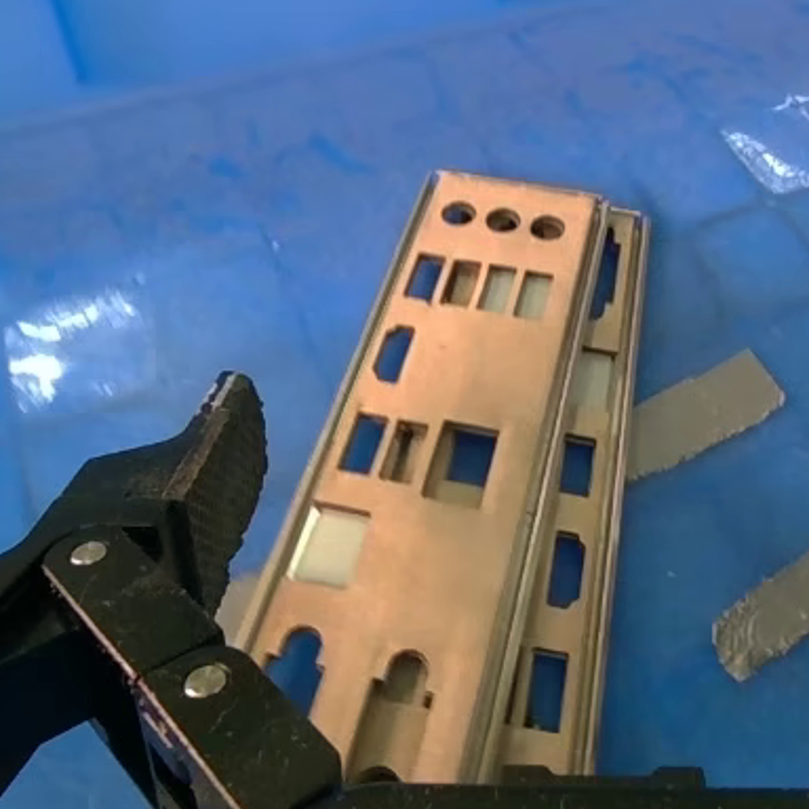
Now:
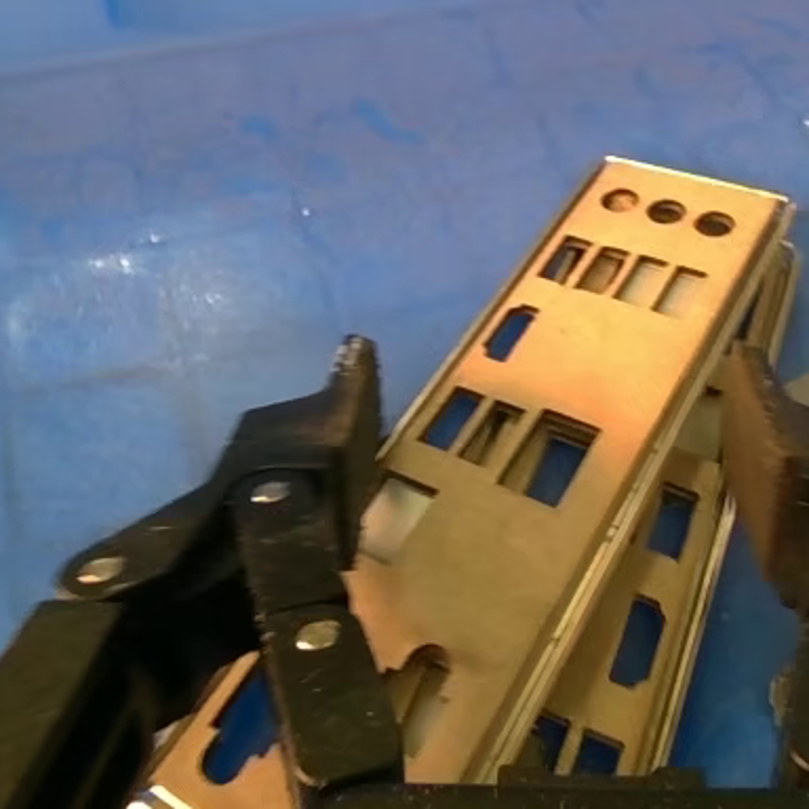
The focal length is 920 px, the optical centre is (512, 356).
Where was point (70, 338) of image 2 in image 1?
[70, 373]
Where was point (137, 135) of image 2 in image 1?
[113, 183]
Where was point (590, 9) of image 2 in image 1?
[521, 36]
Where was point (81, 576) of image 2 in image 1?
on the gripper
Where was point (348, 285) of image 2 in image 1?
[318, 308]
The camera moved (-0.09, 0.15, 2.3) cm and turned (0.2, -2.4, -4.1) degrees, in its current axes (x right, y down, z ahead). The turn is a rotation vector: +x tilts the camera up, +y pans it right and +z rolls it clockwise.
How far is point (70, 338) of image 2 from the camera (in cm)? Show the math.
In image 1: (70, 373)
Lens distortion: small
Corrected for the turn = (70, 373) rotated by (-0.2, 2.4, 4.1) degrees = (116, 346)
Parallax in x = 116 - 70 = 46 px
Pixels from centre = 116 - 512 = -396 px
Depth = (focal length * move right - pixels from centre * move ahead) / parallax = (920 * (-0.09) - (-396) * 2.3) / 46 = (-82.8 - (-910.8)) / 46 = 828 / 46 = 18.0 cm
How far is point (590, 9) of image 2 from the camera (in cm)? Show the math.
In image 1: (521, 36)
Lens distortion: small
Corrected for the turn = (521, 36) rotated by (-0.2, 2.4, 4.1) degrees = (582, 42)
Parallax in y = 42 - 9 = 33 px
Pixels from centre = 42 - 356 = -314 px
Depth = (focal length * move down - pixels from centre * move ahead) / parallax = (920 * 0.15 - (-314) * 2.3) / 33 = (138 - (-722.2)) / 33 = 860.2 / 33 = 26.1 cm
